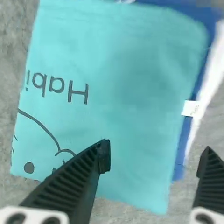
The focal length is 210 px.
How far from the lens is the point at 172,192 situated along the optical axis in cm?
26.1

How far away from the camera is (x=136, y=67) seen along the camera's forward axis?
16.2 cm

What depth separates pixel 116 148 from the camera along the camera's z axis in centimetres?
18.3

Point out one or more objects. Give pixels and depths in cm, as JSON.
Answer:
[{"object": "folded teal cotton shirt", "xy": [121, 84], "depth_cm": 16.8}]

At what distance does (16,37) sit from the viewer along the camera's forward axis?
20.9 cm

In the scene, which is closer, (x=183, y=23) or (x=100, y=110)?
(x=183, y=23)

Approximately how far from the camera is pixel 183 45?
0.153m

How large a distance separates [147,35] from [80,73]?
6.0 cm

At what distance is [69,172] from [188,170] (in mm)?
196

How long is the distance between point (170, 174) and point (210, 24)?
0.122 m

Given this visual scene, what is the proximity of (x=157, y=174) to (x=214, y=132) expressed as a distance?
108mm

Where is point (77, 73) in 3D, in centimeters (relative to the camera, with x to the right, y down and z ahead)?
(-2.8, -3.2, 17.3)

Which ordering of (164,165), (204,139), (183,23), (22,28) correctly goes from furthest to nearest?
1. (204,139)
2. (22,28)
3. (164,165)
4. (183,23)

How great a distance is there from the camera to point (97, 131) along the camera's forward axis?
183 millimetres

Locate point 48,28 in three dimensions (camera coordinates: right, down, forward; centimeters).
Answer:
(-5.0, -6.6, 17.0)

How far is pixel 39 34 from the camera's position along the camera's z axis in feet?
0.567

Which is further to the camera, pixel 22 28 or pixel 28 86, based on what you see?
pixel 22 28

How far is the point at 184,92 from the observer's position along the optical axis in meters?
0.160
